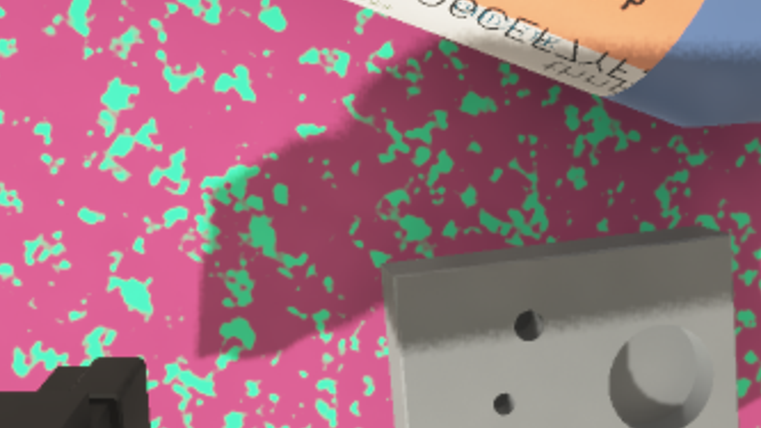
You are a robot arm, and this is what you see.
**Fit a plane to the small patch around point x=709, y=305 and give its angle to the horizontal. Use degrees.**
0°

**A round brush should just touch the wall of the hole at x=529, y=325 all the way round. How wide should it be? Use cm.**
0.6 cm

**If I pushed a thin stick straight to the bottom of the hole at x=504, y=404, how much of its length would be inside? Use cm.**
0.5 cm

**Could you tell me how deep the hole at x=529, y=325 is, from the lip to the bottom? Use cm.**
0.8 cm

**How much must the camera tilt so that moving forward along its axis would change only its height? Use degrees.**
12°

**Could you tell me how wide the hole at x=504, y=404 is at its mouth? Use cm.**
0.4 cm

